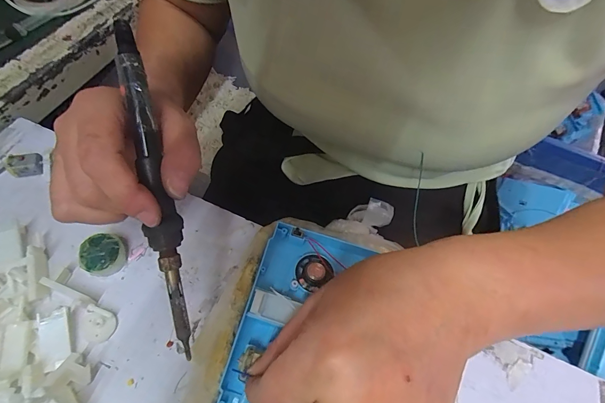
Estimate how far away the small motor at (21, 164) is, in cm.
30.3
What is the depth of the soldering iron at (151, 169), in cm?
18.6
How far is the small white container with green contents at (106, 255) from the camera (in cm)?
26.7
